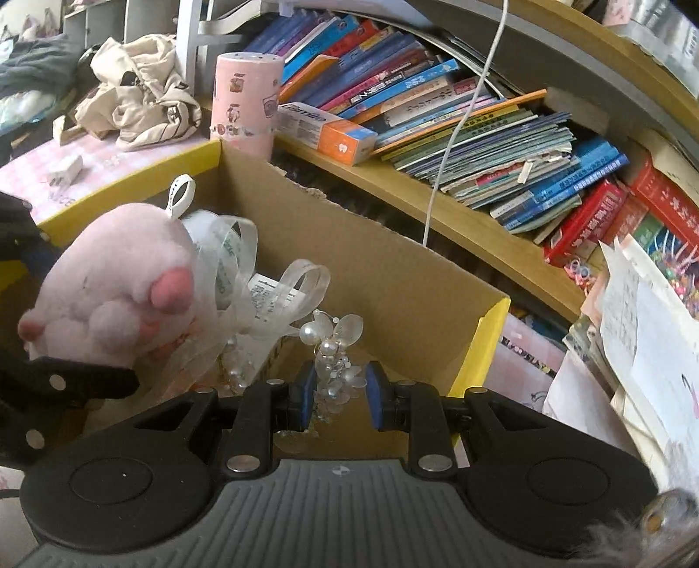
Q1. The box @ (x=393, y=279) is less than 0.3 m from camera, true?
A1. yes

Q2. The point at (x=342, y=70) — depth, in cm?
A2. 38.4 cm

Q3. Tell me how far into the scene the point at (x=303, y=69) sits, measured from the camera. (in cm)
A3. 40.9 cm

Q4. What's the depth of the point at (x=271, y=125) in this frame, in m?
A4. 0.363 m

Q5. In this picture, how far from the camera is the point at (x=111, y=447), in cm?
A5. 5.1 cm

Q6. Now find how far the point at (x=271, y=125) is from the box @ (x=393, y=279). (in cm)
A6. 28.1 cm

